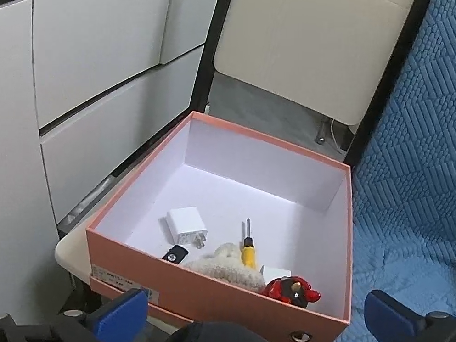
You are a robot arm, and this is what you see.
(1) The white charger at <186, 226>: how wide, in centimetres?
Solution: around 5cm
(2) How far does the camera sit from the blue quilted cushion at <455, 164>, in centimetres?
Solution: around 55cm
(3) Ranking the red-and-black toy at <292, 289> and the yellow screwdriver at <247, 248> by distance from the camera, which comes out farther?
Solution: the yellow screwdriver
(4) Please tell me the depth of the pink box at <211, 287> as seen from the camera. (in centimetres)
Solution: around 35cm
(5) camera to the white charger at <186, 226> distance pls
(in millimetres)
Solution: around 525mm
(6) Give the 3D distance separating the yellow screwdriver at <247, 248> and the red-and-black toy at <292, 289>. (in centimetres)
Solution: around 14cm
